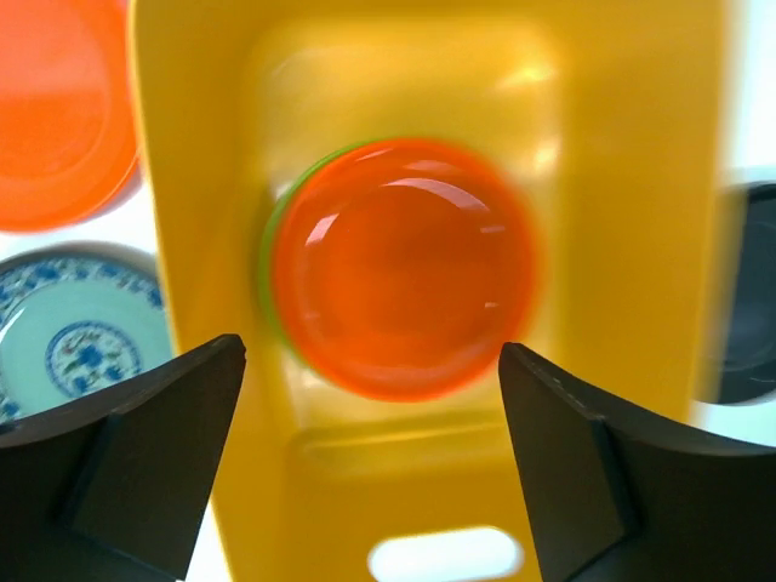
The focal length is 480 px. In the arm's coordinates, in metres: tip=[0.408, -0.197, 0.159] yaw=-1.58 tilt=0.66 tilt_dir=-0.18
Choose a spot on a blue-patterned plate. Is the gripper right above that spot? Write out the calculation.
Blue-patterned plate: pixel (81, 315)
Spot straight below the gripper: (350, 273)
Offset right in the picture: about -0.157 m
Offset up in the picture: about -0.024 m
Picture right, in the arm's axes = (cos(yaw), sin(yaw)) = (cos(-1.58), sin(-1.58)) = (-0.009, -1.000)
Picture up, in the arm's axes = (-sin(yaw), cos(yaw)) = (1.000, -0.009)
Move = offset right * picture right + offset up * picture up = -0.157 * (-0.009, -1.000) + (-0.024) * (1.000, -0.009) = (-0.023, 0.157) m
Goal = tip + move = (0.408, -0.197) + (-0.023, 0.157) = (0.385, -0.040) m
Distance to move = sqrt((-0.023)^2 + 0.157^2) = 0.159 m
Lined up (within 0.02 m)? 0.159 >= 0.02, so no
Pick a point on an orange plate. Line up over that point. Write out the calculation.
Orange plate: pixel (403, 279)
Spot straight below the gripper: (350, 273)
Offset right in the picture: about 0.030 m
Offset up in the picture: about -0.004 m
Picture right, in the arm's axes = (cos(yaw), sin(yaw)) = (cos(-1.58), sin(-1.58)) = (-0.009, -1.000)
Picture up, in the arm's axes = (-sin(yaw), cos(yaw)) = (1.000, -0.009)
Move = offset right * picture right + offset up * picture up = 0.030 * (-0.009, -1.000) + (-0.004) * (1.000, -0.009) = (-0.004, -0.030) m
Goal = tip + move = (0.408, -0.197) + (-0.004, -0.030) = (0.404, -0.227) m
Distance to move = sqrt((-0.004)^2 + (-0.030)^2) = 0.030 m
Already lined up (within 0.02 m)? 0.030 >= 0.02, so no
